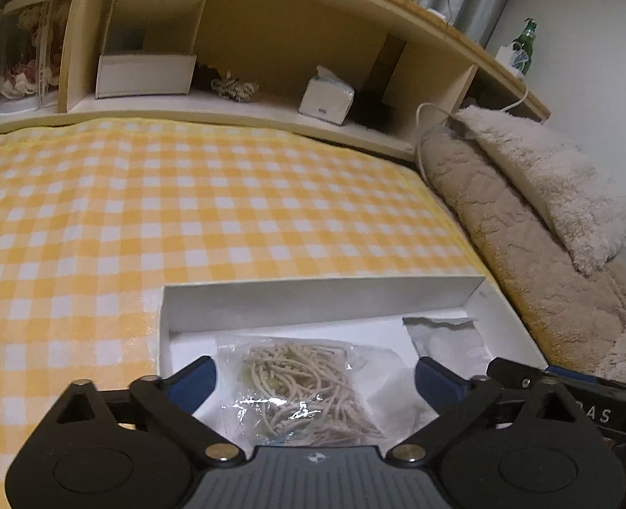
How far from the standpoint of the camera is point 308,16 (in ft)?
1.830

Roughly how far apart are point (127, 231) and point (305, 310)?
0.175 meters

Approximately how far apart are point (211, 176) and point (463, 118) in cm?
46.0

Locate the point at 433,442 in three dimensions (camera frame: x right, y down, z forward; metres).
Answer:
(0.028, 0.042, 0.059)

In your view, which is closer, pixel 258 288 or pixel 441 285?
pixel 258 288

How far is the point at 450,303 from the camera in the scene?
1.027 feet

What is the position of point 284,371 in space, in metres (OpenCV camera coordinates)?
(-0.017, 0.069, 0.180)

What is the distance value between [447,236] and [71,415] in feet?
1.593

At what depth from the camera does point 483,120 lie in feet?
1.556

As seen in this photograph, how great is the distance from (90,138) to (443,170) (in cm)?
56.5

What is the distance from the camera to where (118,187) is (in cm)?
28.5

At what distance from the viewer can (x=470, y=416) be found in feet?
0.222

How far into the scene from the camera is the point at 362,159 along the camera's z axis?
52.5 cm

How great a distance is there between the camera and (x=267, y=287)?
20.5 centimetres

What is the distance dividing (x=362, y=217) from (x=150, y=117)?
0.349m

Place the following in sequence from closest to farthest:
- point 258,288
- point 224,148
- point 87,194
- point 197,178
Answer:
point 258,288 → point 87,194 → point 197,178 → point 224,148

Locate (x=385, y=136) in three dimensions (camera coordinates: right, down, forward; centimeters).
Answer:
(15.9, -26.4, 65.5)

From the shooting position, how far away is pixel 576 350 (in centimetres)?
29.0

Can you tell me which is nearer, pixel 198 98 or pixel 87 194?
pixel 87 194

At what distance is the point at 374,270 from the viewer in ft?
1.062

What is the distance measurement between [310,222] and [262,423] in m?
0.231

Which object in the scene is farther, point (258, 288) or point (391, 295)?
point (391, 295)

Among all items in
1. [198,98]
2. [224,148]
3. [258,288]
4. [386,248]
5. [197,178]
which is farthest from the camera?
[198,98]
